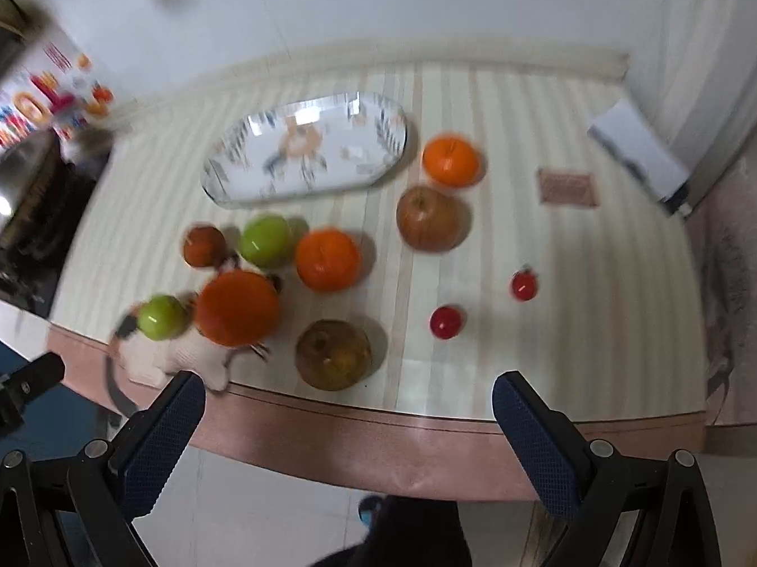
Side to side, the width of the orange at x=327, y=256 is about 6.0 cm.
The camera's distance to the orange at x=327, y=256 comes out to 31.3 cm.
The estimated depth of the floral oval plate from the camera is 41.9 cm.
